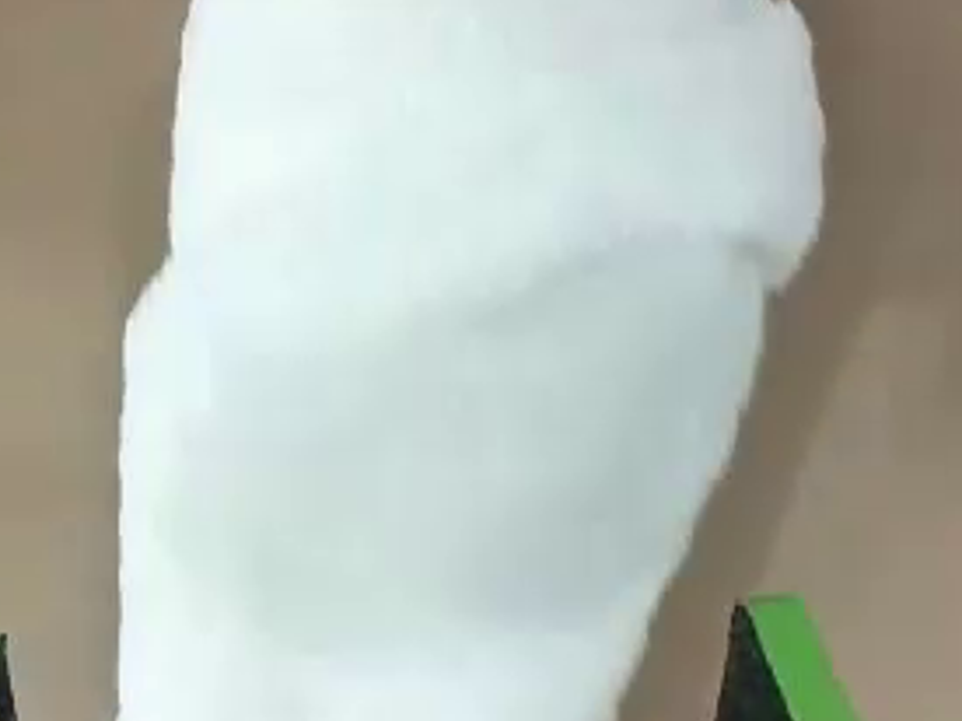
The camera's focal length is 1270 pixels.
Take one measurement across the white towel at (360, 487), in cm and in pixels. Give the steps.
Physical size: about 7.1 cm
Endpoints: (121, 441), (688, 551)
Size in pixels = sqrt((688 - 121)^2 + (551 - 441)^2) = 578 px
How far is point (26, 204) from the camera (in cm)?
24.3
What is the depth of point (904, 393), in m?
0.190
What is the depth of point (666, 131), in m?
0.123
